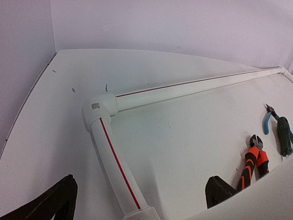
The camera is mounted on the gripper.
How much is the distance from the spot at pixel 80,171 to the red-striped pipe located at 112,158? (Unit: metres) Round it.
Straight line: 0.05 metres.
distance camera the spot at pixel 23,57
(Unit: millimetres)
Roughly 235 millimetres.
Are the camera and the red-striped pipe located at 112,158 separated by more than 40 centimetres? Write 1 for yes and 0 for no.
0
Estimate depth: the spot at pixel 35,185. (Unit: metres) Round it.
0.14 metres, roughly.
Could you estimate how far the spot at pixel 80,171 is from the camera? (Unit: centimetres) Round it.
17 centimetres or so.
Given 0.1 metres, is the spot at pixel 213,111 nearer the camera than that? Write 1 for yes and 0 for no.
0
